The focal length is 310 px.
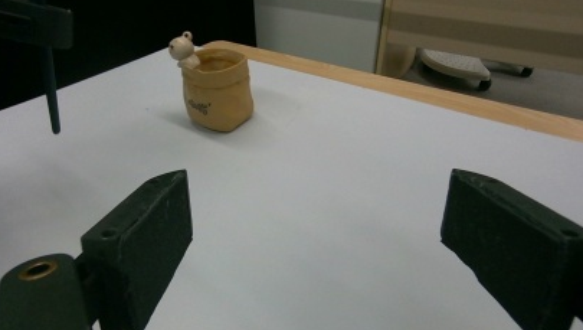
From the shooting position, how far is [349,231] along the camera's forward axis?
0.254 metres

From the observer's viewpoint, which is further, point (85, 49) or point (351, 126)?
point (85, 49)

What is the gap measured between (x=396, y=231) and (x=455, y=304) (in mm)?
65

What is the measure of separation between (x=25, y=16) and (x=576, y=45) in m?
1.451

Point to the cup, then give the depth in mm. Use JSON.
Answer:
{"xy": [216, 91], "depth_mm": 337}

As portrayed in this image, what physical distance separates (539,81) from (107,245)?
2210 mm

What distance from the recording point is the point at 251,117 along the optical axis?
39.7 centimetres

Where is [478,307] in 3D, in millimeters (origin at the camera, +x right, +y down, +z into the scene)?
(122, 93, 203)

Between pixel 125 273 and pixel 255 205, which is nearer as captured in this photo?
pixel 125 273

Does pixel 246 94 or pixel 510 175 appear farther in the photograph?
pixel 246 94

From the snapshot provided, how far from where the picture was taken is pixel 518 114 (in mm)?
417

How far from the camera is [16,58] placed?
0.863 meters

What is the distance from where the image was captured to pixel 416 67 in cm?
190.5

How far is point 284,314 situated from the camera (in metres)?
0.204

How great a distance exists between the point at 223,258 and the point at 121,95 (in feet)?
1.128

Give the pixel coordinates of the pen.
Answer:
(51,94)

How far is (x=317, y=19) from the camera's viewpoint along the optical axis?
57.85 inches

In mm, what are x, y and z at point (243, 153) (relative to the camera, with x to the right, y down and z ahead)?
(-51, -12, 339)

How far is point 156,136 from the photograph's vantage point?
14.62 inches
